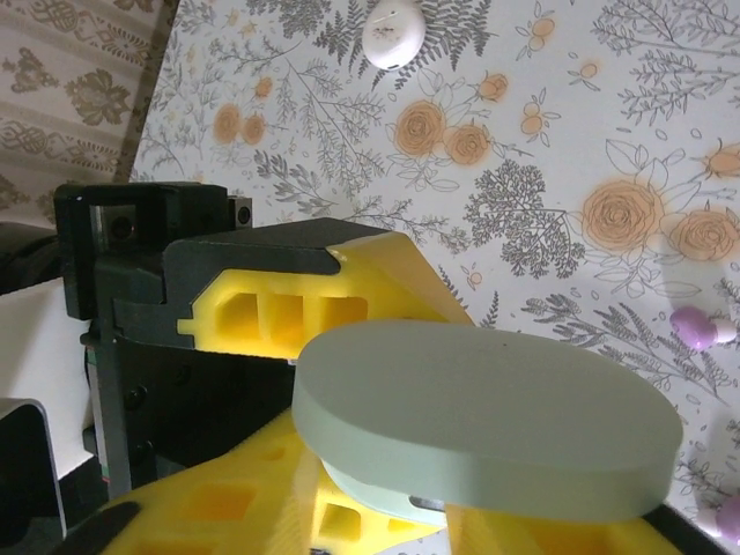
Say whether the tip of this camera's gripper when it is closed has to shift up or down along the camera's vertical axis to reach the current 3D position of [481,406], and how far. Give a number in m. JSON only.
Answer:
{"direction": "up", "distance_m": 0.018}

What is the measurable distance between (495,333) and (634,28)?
26.1cm

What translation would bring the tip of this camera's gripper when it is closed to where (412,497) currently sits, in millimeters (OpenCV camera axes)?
(7, 13, 5)

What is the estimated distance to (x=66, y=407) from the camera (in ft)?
0.388

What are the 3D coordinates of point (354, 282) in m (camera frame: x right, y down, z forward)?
(-0.004, 0.001, 0.095)

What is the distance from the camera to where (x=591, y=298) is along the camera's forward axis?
260mm

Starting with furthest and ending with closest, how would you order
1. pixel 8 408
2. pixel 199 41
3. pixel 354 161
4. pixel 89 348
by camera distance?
pixel 199 41, pixel 354 161, pixel 89 348, pixel 8 408

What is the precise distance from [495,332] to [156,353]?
8.8 cm

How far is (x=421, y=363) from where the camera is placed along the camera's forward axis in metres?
0.073

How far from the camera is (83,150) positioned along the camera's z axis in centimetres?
56.1

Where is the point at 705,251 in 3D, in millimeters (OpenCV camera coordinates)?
(172, -13, 231)

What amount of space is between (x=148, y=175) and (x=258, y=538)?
1.776 feet

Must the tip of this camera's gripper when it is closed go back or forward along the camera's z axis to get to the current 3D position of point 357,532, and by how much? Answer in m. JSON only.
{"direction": "forward", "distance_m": 0.018}

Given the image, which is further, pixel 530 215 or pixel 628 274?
pixel 530 215

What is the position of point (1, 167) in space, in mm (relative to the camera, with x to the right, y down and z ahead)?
(-422, -125, 506)

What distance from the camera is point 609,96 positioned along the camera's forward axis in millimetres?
259

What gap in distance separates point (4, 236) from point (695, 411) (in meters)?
0.321

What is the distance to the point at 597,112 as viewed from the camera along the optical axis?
262mm

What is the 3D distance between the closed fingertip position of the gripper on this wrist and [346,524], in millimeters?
33

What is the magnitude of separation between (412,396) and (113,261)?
0.079 metres

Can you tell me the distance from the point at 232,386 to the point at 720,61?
282mm

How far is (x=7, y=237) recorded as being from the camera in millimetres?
163

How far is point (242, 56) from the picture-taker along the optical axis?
17.16 inches

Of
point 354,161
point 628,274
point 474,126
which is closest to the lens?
point 628,274

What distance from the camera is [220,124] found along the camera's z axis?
0.449 metres

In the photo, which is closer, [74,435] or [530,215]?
[74,435]
